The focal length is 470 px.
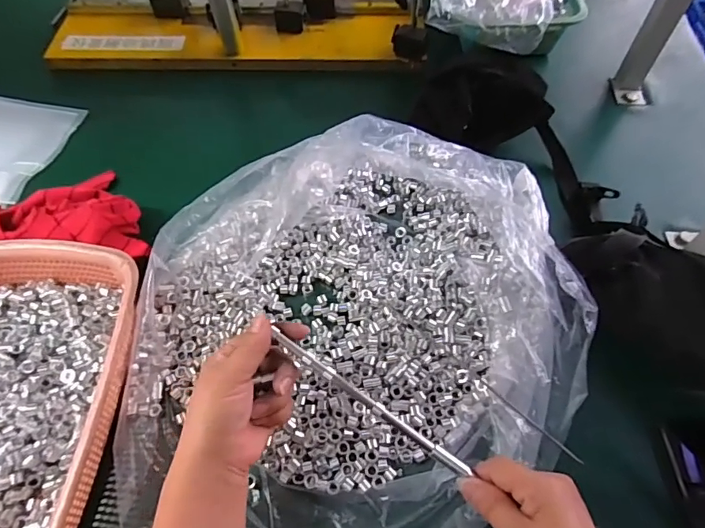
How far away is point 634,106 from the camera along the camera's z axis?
67.8 centimetres

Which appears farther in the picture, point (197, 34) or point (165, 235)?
point (197, 34)

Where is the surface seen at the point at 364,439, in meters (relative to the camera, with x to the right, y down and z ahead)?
(0.011, 0.163, 0.433)

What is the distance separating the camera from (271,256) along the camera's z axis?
0.538 m

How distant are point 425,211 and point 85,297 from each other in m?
0.391

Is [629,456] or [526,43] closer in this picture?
[629,456]

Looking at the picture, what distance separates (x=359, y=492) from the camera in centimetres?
41.3

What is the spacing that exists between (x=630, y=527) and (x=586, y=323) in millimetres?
177

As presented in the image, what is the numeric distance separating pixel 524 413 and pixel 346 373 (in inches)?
6.73

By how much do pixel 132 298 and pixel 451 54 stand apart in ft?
1.958

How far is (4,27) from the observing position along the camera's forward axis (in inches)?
33.78

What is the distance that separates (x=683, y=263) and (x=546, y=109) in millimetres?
257

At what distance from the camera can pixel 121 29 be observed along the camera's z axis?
775 mm

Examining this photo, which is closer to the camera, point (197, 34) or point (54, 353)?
point (54, 353)

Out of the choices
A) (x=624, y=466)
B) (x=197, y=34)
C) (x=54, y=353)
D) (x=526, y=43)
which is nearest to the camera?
(x=624, y=466)

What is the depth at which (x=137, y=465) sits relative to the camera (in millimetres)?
426

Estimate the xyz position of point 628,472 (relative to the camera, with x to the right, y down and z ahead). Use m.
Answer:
(0.248, 0.187, 0.415)

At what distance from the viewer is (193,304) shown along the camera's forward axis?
49.6 centimetres

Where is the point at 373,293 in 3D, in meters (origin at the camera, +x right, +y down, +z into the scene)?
(0.023, 0.031, 0.501)

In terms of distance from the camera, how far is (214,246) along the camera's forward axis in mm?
526

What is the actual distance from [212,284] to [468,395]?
290mm

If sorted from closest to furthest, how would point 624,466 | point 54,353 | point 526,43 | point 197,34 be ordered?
point 624,466 < point 54,353 < point 526,43 < point 197,34

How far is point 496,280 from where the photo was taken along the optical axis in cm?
47.8
